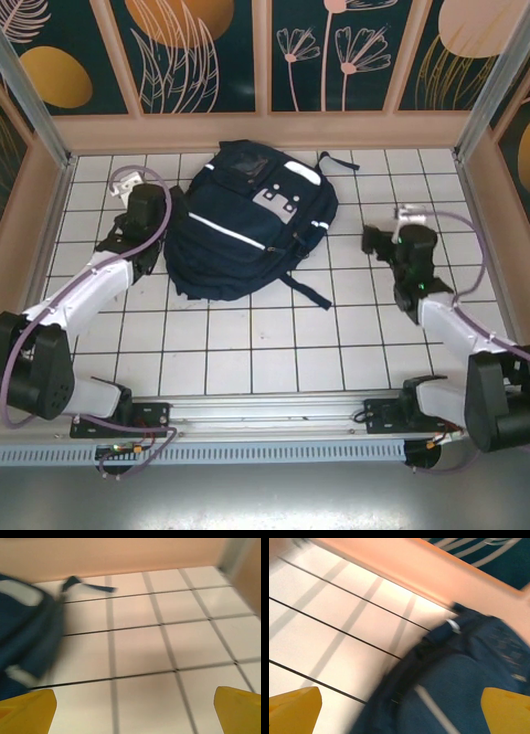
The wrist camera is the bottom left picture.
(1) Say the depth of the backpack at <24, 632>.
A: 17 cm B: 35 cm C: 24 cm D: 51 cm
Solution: C
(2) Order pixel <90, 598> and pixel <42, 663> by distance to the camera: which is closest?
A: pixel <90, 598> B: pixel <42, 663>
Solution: B
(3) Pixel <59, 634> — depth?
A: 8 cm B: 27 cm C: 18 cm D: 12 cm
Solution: B
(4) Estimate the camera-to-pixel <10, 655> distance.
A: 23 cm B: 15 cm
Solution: A
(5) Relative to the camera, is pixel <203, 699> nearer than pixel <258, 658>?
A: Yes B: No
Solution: A
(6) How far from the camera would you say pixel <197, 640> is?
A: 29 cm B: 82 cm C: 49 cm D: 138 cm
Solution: A
